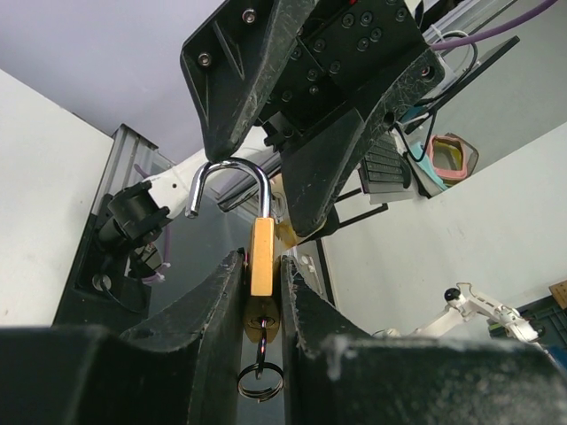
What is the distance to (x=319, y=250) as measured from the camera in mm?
3144

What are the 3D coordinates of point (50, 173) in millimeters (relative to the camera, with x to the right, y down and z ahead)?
(-391, -66, 633)

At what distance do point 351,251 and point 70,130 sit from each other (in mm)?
2460

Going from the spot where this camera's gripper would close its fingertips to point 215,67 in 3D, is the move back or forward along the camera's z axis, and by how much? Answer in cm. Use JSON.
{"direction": "forward", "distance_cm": 3.1}

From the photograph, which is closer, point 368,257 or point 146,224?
point 146,224

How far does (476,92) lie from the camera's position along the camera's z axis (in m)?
2.782

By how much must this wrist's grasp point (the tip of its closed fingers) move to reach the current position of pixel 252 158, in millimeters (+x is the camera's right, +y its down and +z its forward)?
(-40, -100, 433)

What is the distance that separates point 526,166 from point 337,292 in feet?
4.905

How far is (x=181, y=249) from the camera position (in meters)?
0.780

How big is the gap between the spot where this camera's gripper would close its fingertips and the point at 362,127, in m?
0.087

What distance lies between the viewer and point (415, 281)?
2.490 metres

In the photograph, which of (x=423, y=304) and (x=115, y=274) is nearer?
(x=115, y=274)

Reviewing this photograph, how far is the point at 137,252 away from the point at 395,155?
65.8 centimetres

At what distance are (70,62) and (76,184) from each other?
0.816 ft

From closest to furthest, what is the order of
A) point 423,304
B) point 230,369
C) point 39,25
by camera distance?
point 230,369, point 39,25, point 423,304

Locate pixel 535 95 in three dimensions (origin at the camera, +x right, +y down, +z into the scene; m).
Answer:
(1.622, -0.755, 2.484)

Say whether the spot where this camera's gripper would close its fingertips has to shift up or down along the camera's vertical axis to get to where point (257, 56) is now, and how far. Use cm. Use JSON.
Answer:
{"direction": "up", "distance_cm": 8.2}

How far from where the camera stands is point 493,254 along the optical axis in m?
2.246

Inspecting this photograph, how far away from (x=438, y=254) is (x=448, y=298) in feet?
5.213

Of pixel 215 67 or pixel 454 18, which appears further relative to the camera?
pixel 454 18

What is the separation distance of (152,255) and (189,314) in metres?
0.643

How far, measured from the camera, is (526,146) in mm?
2402

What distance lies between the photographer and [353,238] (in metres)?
2.993

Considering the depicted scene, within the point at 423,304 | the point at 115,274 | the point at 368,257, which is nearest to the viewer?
the point at 115,274

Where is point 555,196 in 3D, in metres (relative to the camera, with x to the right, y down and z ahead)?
(1.537, -0.092, 2.174)

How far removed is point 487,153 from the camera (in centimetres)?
255.5

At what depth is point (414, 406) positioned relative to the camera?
0.030 meters
